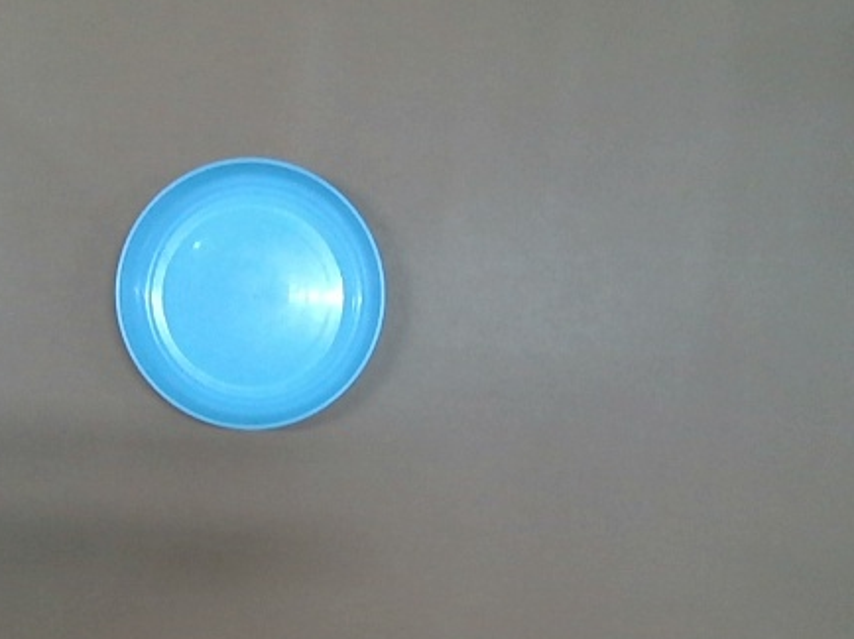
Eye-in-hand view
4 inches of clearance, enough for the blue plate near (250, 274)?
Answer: No.
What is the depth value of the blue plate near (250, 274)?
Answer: 0.575 meters.
